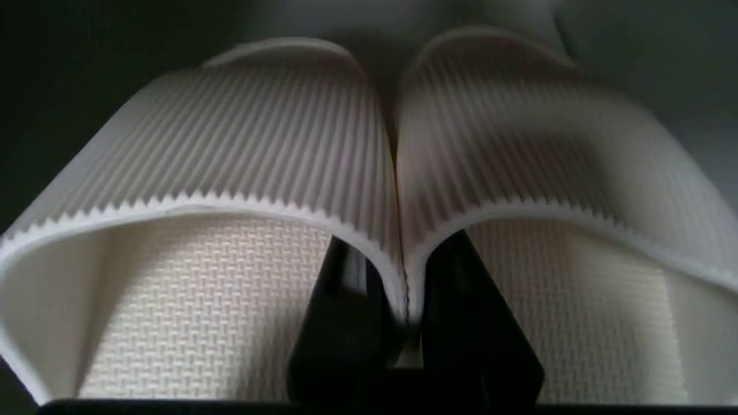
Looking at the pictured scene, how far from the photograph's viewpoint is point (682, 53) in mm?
275

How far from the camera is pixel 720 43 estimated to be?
0.834 feet

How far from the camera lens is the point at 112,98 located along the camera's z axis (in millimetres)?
283

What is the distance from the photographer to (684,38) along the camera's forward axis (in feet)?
0.90

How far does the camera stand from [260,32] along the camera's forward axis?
0.30 metres

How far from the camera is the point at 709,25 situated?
260mm

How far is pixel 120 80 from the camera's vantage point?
11.48 inches

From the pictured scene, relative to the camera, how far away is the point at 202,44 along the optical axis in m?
0.31

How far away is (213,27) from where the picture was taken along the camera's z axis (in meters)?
0.30
